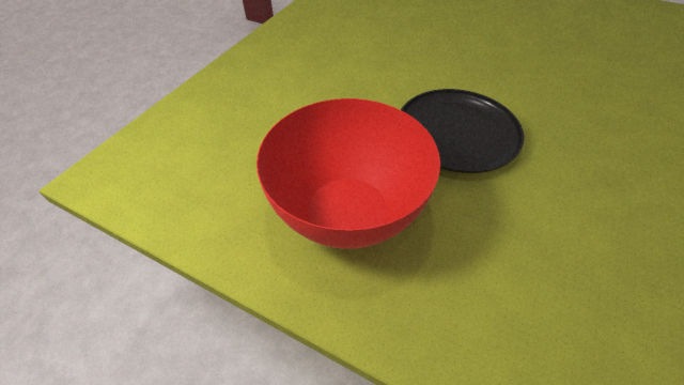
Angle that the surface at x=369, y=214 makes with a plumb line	90°
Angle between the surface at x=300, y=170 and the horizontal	55°
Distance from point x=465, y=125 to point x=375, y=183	21.2 cm
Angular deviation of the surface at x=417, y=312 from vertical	90°
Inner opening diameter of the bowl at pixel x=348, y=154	22.0 cm
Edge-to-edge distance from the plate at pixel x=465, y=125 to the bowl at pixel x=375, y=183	5.6 cm
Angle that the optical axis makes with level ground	51°
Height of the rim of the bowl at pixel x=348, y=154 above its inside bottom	11.1 cm
